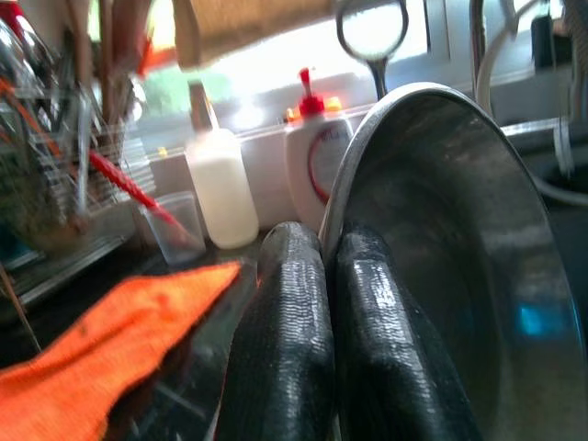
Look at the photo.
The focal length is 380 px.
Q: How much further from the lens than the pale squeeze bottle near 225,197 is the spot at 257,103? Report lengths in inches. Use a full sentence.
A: The depth gap between the pale squeeze bottle near 225,197 and the farther spot at 257,103 is 3.6 inches.
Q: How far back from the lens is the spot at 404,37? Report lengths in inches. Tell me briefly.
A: The depth of the spot at 404,37 is 16.6 inches.
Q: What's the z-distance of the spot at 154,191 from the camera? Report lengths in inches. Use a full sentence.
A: Looking through the camera, the spot at 154,191 is about 20.0 inches away.
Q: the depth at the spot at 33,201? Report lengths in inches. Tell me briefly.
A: The spot at 33,201 is at a depth of 13.9 inches.
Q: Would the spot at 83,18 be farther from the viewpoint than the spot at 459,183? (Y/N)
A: Y
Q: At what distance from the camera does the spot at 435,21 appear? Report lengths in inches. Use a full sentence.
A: Along the camera's viewing axis, the spot at 435,21 is 18.8 inches out.
